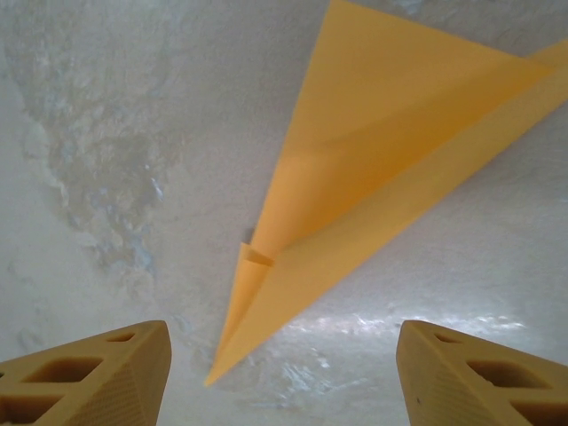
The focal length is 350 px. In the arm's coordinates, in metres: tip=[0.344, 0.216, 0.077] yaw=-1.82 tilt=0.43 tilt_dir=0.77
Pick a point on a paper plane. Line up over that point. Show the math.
Paper plane: pixel (373, 169)
Where the gripper would land: (339, 255)
Gap right in the image ≈ 0.012 m
Gap up in the image ≈ 0.039 m
Image right, in the arm's axes = (cos(yaw), sin(yaw)) = (cos(-1.82), sin(-1.82)) = (-0.247, -0.969)
Image up, in the arm's axes = (-sin(yaw), cos(yaw)) = (0.969, -0.247)
Move = gap right × image right + gap up × image up = 0.012 × (-0.247, -0.969) + 0.039 × (0.969, -0.247) = (0.035, -0.021) m
New position = tip + move = (0.344, 0.216) + (0.035, -0.021) = (0.379, 0.195) m
Length of the move = √(0.035² + (-0.021)²) = 0.041 m
Lined up already (within 0.02 m)? 0.041 ≥ 0.02, so no
